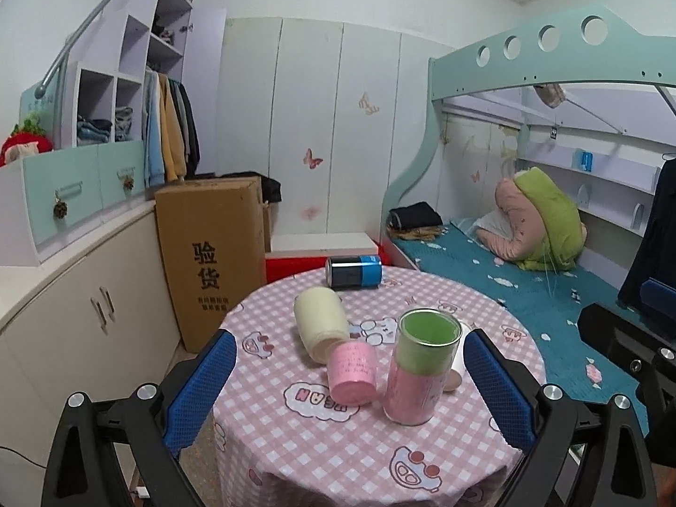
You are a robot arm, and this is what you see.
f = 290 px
### What's the depth to the cream cup at <321, 330>?
[A] 64.4 cm
[B] 37.6 cm
B

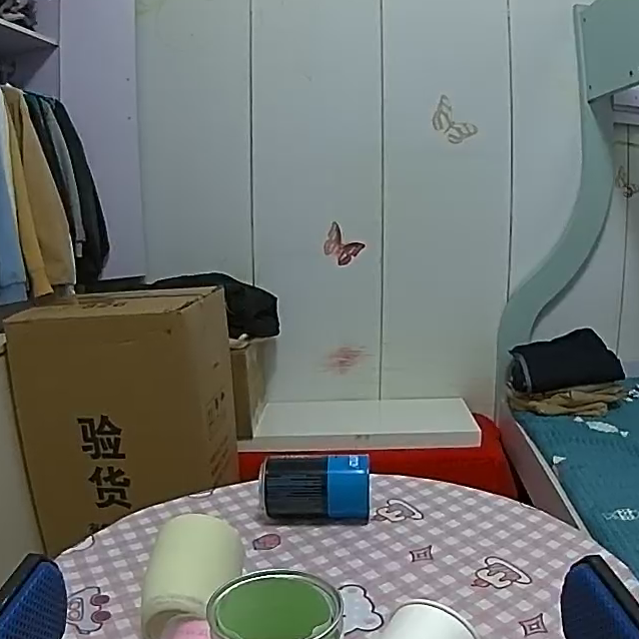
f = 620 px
### What's the depth to the cardboard box at <125, 409>?
[A] 126.7 cm
[B] 227.9 cm
A

